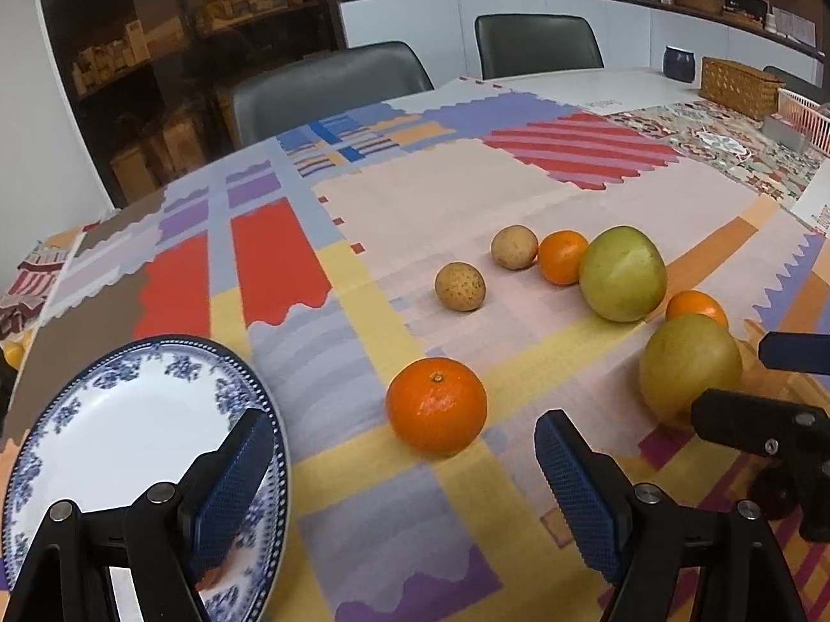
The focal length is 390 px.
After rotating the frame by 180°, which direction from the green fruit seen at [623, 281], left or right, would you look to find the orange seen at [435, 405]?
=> right
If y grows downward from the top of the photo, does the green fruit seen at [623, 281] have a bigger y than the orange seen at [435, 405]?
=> no
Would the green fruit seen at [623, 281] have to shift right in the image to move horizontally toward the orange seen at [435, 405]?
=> no
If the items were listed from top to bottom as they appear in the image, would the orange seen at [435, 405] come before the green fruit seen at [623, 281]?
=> no
